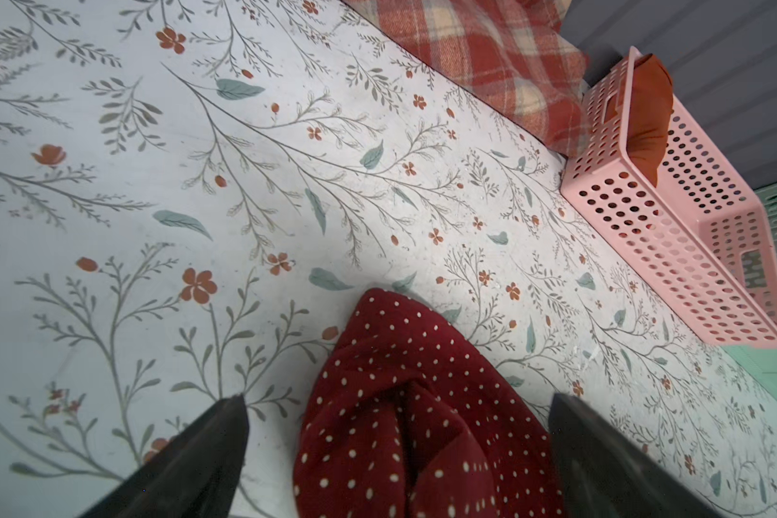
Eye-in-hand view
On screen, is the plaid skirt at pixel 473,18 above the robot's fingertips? yes
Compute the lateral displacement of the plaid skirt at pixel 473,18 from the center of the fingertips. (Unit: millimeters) right by 90 millimeters
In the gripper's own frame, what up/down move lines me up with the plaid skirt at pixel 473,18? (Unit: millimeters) up by 123 millimeters
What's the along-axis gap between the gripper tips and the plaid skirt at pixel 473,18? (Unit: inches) 14.4 inches
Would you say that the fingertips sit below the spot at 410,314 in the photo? yes
